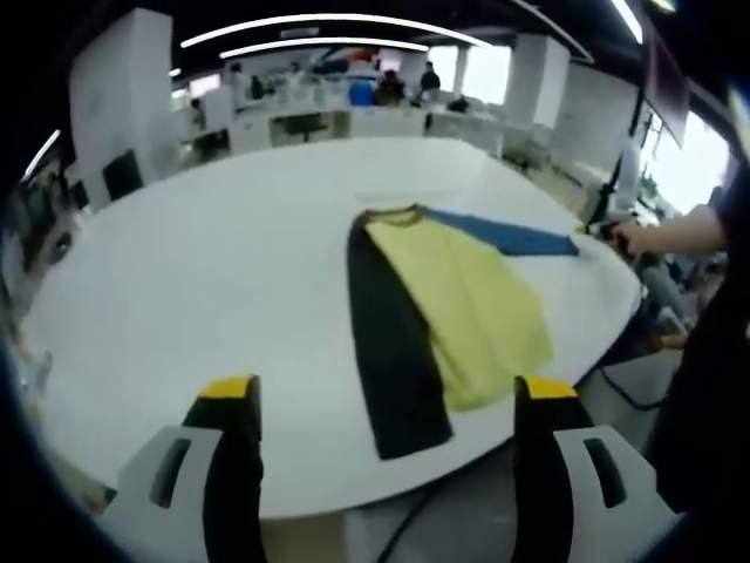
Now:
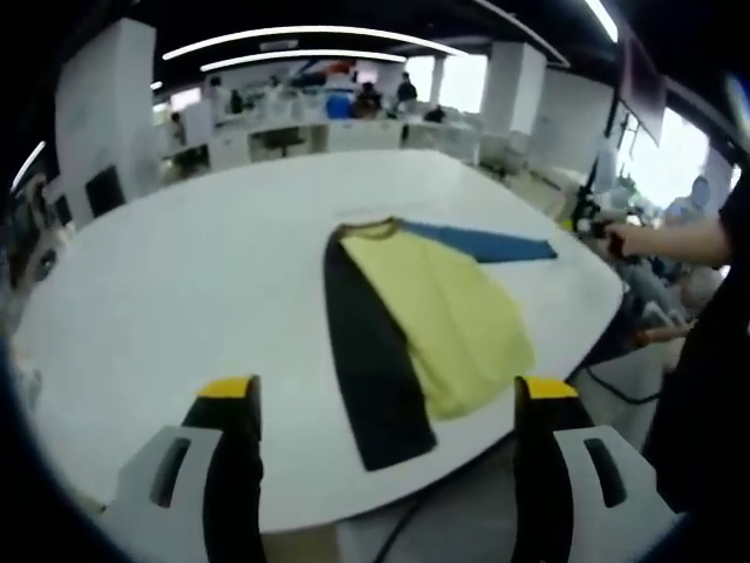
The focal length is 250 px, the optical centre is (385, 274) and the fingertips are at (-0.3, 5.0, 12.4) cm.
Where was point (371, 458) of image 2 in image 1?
[386, 448]
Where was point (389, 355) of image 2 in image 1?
[411, 344]
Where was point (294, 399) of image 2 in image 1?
[311, 388]
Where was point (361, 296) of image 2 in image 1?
[385, 282]
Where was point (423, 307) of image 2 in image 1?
[447, 297]
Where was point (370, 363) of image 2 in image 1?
[393, 350]
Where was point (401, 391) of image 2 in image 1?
[422, 381]
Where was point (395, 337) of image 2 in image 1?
[418, 325]
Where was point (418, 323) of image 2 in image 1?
[442, 312]
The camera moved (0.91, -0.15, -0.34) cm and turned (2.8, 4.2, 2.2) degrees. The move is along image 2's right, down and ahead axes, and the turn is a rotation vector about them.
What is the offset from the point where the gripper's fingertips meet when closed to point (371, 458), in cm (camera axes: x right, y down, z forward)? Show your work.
Same point in image 1: (386, 448)
Lens distortion: too large to triangulate
Depth ≈ 22.2 cm
Right of the camera ≈ -1.6 cm
Down from the camera ≈ 20.4 cm
From the fingertips = (right, down, depth) − fingertips = (-1.6, 20.4, 22.2) − (-0.3, 5.0, 12.4) = (-1.3, 15.4, 9.8) cm
Between the fingers? no
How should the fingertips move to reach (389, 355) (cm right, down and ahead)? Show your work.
Same point in image 1: (411, 344)
Lens distortion: small
Corrected for the turn = (411, 344) rotated by (-2.8, -4.2, -2.2) degrees = (396, 356)
Parallax in x = 396 − 389 = 7 px, too small to triangulate
Depth ≈ 31.8 cm
Right of the camera ≈ 0.6 cm
Down from the camera ≈ 10.7 cm
From the fingertips = (right, down, depth) − fingertips = (0.6, 10.7, 31.8) − (-0.3, 5.0, 12.4) = (0.9, 5.7, 19.4) cm
Between the fingers? no
